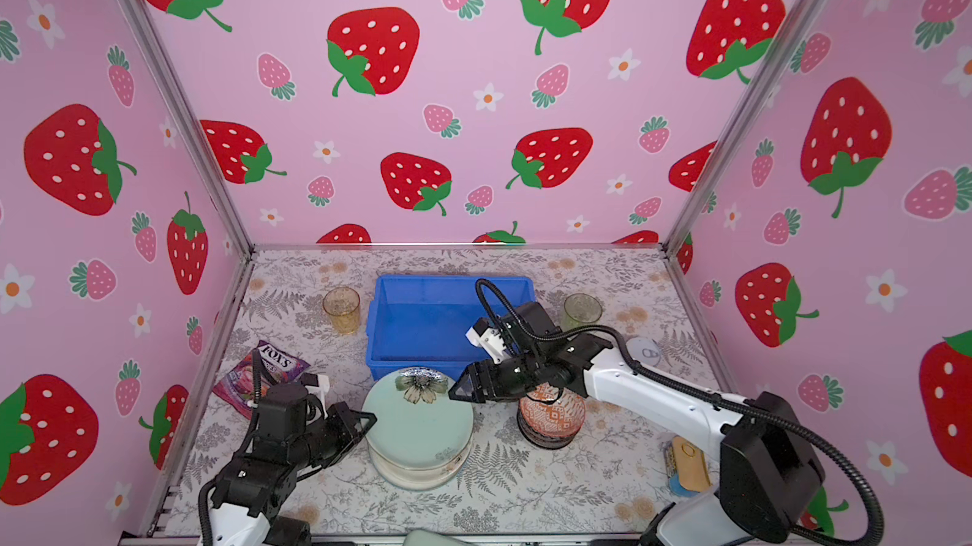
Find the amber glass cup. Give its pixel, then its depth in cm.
(343, 312), 97.7 cm
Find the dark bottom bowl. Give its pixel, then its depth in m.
(541, 441), 0.815 m
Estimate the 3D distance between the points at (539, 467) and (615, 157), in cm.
73.6
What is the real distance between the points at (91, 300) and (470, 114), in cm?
79.5
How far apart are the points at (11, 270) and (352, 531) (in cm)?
64.6
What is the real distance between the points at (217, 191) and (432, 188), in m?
0.528
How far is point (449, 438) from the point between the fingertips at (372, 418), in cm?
13.9
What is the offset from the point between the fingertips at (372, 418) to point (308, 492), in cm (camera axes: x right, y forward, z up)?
-12.7, 5.1, -15.4
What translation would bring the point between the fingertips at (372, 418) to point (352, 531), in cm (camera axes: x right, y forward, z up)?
-3.7, 0.9, -20.3
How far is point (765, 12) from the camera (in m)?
0.829
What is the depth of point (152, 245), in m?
0.873
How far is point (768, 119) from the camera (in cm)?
93.3
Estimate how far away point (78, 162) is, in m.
0.697
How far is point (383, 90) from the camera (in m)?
0.945
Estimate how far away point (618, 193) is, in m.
1.149
